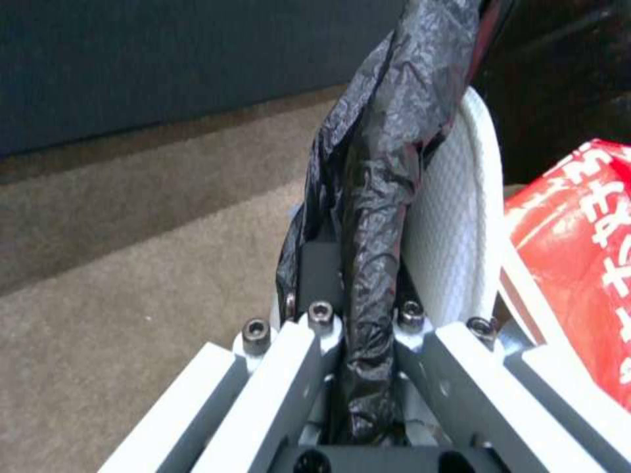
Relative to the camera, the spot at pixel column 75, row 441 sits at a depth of 36.1 cm.
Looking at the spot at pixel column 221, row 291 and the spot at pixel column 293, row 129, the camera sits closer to the spot at pixel column 221, row 291.
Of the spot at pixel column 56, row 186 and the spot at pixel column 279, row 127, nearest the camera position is the spot at pixel column 56, row 186.
